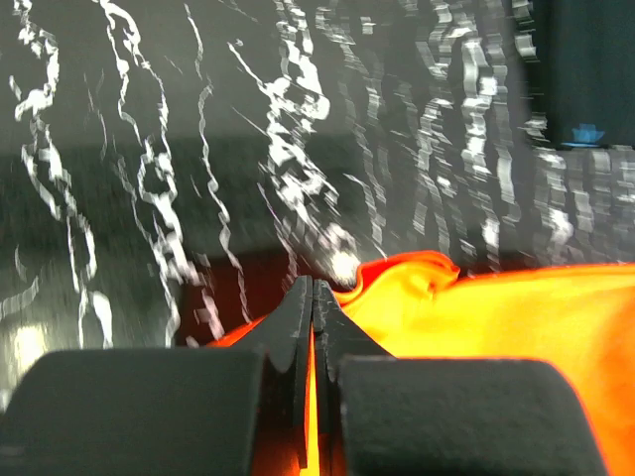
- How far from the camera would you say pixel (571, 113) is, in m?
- 0.456 metres
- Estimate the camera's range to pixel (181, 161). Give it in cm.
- 27.5 centimetres
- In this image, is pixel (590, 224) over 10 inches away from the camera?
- yes
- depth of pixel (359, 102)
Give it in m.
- 0.346 metres
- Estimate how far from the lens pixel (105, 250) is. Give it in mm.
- 252 millimetres
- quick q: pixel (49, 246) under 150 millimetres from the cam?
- no
